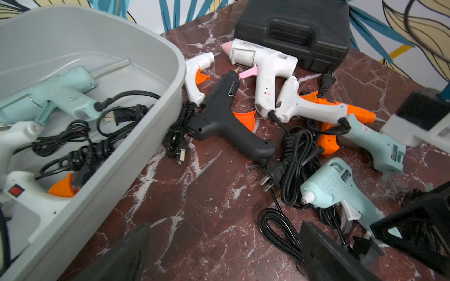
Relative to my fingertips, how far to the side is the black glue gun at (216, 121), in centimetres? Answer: 1.3 cm left.
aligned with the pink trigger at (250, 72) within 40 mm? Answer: No
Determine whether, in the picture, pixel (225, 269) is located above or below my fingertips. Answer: In the picture, pixel (225, 269) is below the fingertips.
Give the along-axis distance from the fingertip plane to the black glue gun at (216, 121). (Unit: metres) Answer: 0.172 m or so.
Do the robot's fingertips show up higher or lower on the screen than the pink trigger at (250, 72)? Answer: In the image, the robot's fingertips appear lower than the pink trigger at (250, 72).
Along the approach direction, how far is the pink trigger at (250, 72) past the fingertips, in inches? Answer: Approx. 11.0 in.
